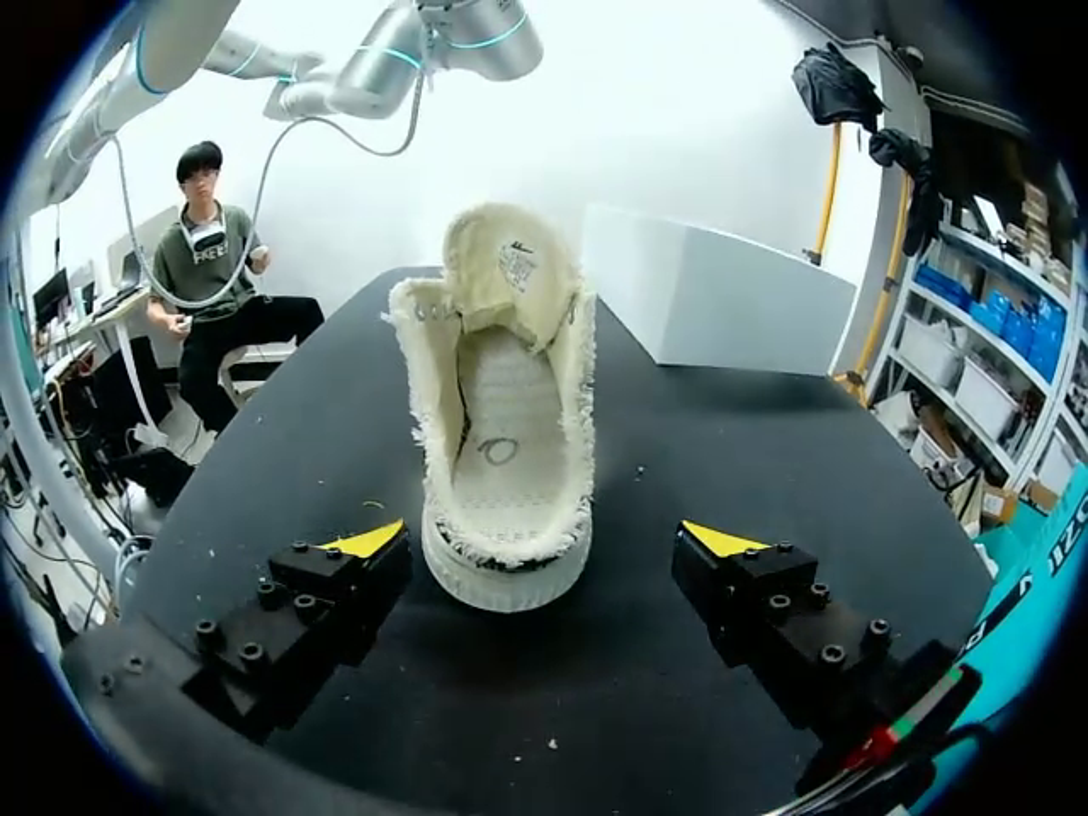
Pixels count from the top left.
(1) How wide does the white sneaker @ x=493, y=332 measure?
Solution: 7.7 centimetres
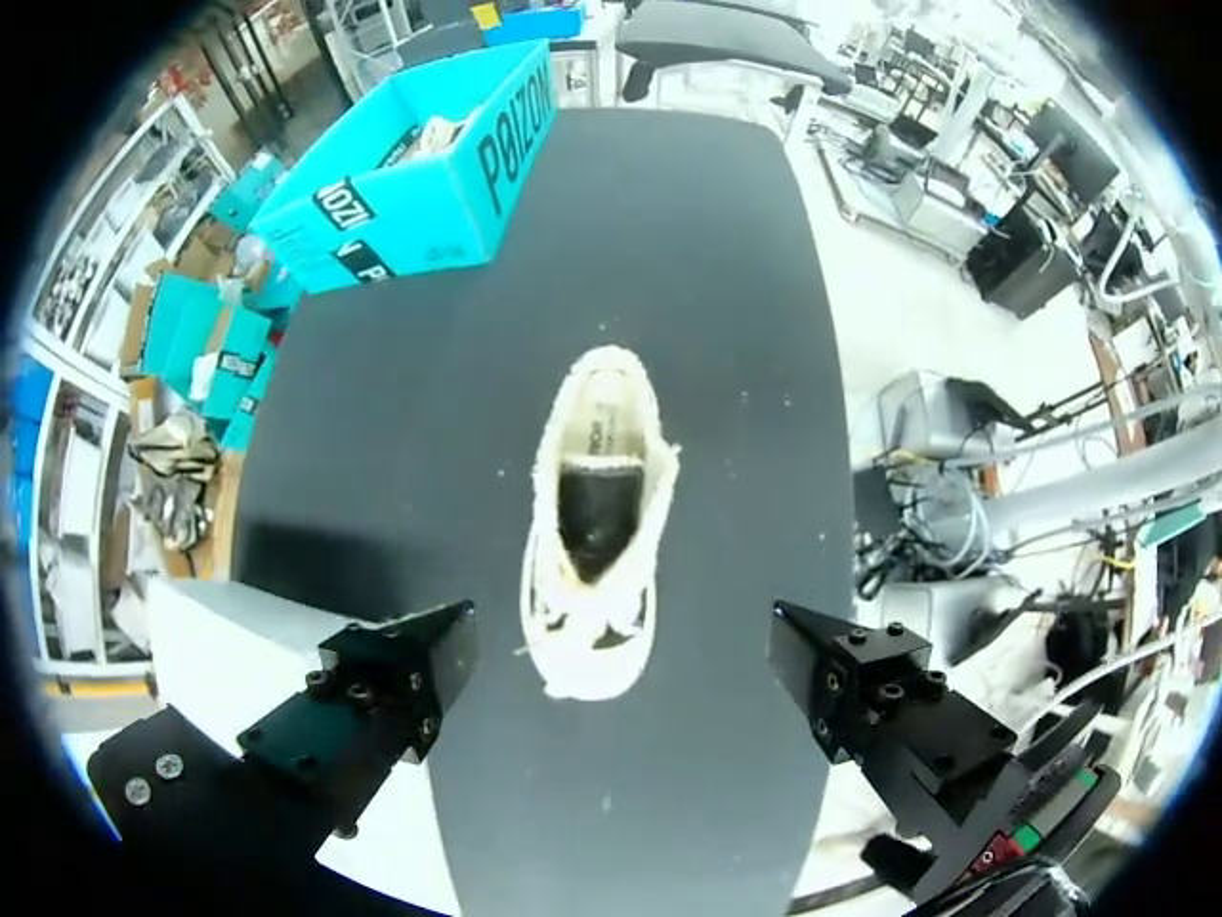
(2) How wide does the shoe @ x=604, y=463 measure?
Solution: 7.8 centimetres
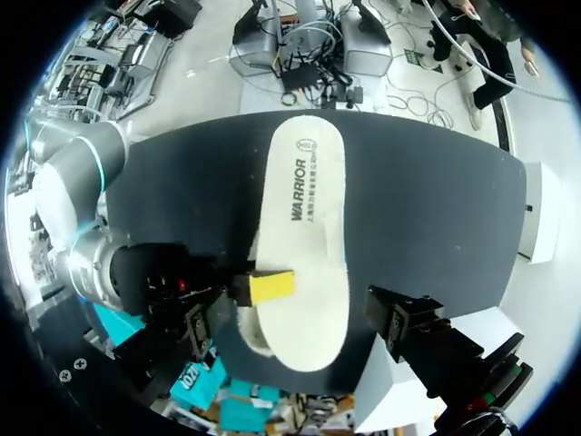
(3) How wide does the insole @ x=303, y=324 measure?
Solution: 7.1 centimetres
